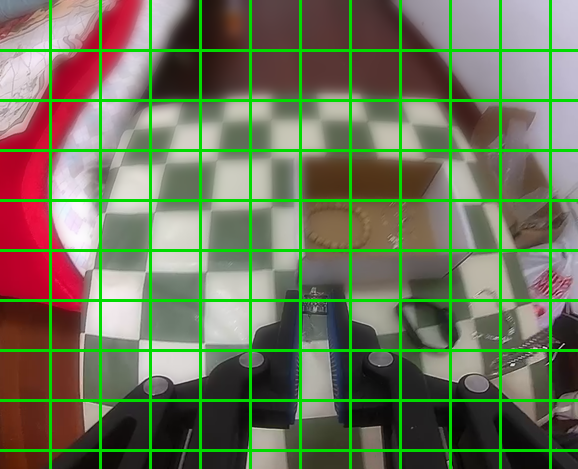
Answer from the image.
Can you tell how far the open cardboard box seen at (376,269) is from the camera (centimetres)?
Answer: 31 cm from the camera.
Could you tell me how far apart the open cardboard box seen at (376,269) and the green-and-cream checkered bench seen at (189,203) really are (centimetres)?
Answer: Estimated: 24 cm.
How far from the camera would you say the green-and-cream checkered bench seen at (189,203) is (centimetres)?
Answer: About 39 cm from the camera.
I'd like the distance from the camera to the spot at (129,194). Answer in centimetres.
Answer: Around 39 cm.
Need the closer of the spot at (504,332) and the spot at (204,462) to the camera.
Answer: The spot at (204,462).
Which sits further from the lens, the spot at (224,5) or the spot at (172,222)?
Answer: It would be the spot at (224,5).
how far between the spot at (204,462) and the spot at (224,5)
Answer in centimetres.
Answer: Straight line: 234 cm.
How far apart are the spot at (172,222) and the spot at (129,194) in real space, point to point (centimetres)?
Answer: Close to 9 cm.
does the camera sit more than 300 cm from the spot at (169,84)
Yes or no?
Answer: No.
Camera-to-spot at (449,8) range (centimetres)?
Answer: The depth is 109 cm.
